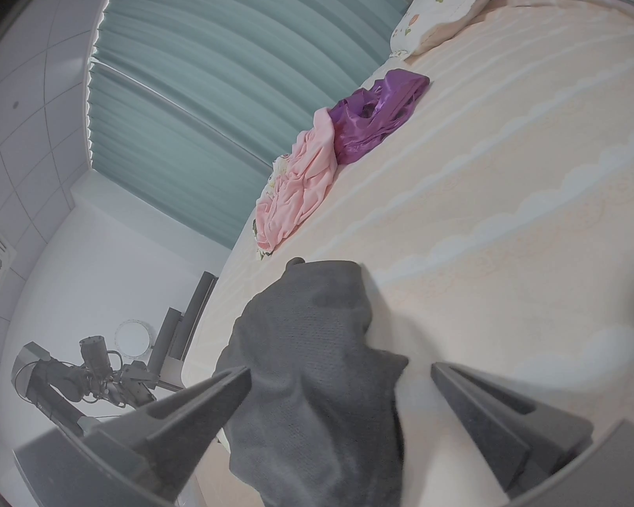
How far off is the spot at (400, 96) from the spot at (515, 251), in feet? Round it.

1 foot

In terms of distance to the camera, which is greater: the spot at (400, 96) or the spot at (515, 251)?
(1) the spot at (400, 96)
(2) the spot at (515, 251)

(1)

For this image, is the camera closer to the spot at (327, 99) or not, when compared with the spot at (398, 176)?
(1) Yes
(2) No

(2)

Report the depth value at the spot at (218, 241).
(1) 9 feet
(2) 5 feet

(1)

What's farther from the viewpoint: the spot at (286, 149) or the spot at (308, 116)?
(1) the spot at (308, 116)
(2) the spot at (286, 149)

(2)

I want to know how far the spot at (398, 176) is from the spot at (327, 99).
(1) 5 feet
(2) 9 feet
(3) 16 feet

(1)

